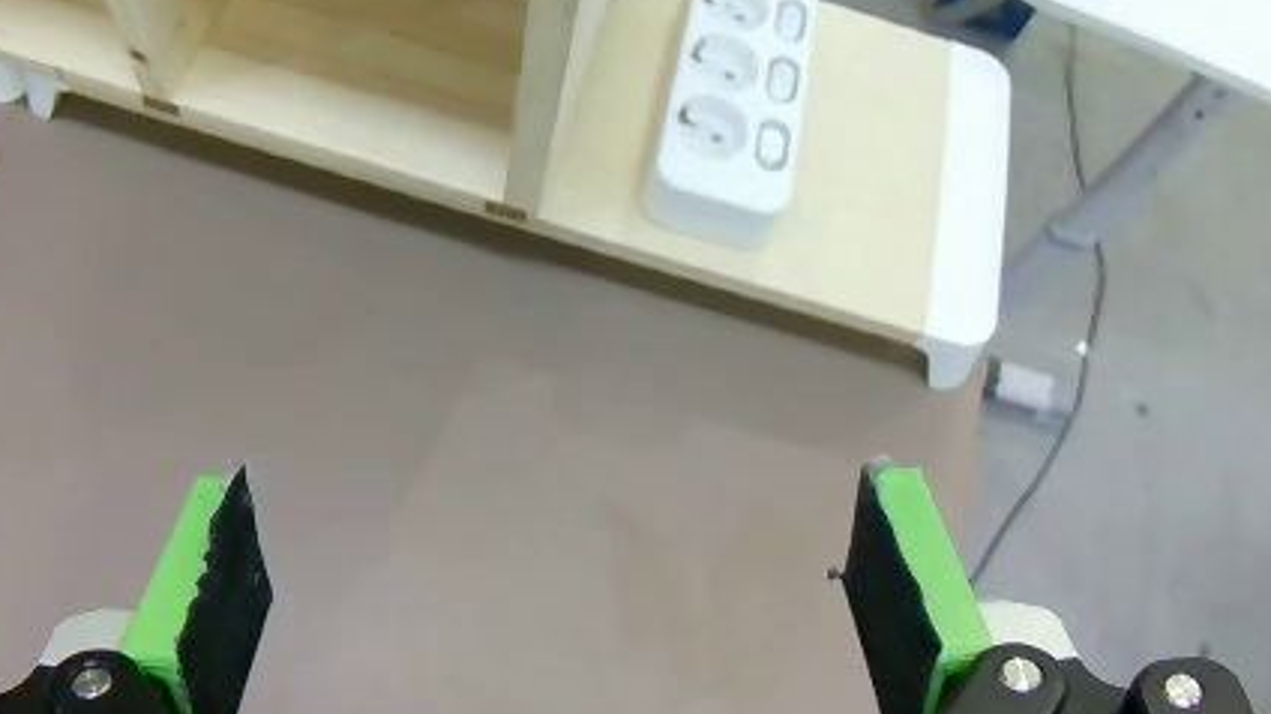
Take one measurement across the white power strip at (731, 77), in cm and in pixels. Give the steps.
Physical span ≈ 6.9 cm
Edge pixels: (676, 66), (805, 93)
Apparent span = √((805 − 676)² + (93 − 66)²) = 132 px
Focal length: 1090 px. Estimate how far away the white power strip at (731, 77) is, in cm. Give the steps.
Depth = focal length × physical span / apparent span = 1090 × 6.9 / 132 = 57.0 cm
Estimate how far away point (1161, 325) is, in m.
1.597
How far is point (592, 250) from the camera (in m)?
0.595
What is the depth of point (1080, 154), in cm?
175.1
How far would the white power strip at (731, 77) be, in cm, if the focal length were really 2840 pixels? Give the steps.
Depth = focal length × physical span / apparent span = 2840 × 6.9 / 132 = 148.5 cm
